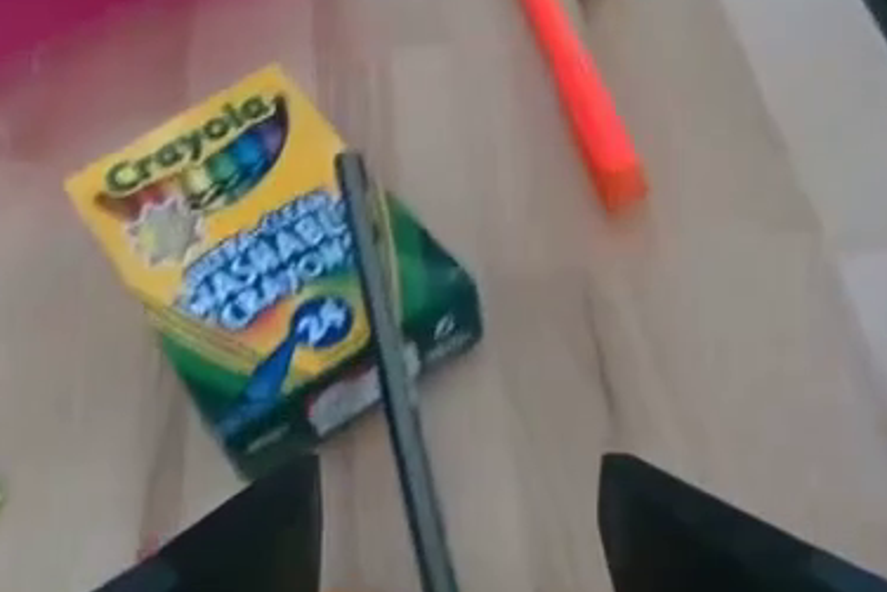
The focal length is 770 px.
Query: In the image, to move the dark pencil located at (395, 376) to the yellow-green crayon box located at (263, 234), is the direction down or up?
Result: up
Query: do the fingertips overshoot the dark pencil located at (395, 376) when the gripper goes 1 in forward?
Result: no
Query: For alignment with the gripper, which side of the frame should the yellow-green crayon box located at (263, 234) be shifted toward?
Result: right
Query: Is the dark pencil located at (395, 376) farther left than the robot hand?
Result: yes
